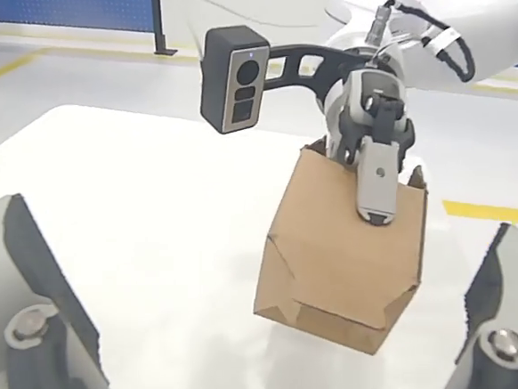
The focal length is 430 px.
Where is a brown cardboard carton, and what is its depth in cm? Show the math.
Pixel: (335, 276)
Opposite edges: (273, 222), (420, 271)
Span in the image = √((420 − 273)² + (271 − 222)²) = 155 px
Physical span ≈ 8.0 cm
Distance from the camera = focal length × physical span / span in the image = 430 × 8.0 / 155 = 22.2 cm
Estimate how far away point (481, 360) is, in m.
0.08
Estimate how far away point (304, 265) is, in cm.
21.7
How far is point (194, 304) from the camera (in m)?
0.37
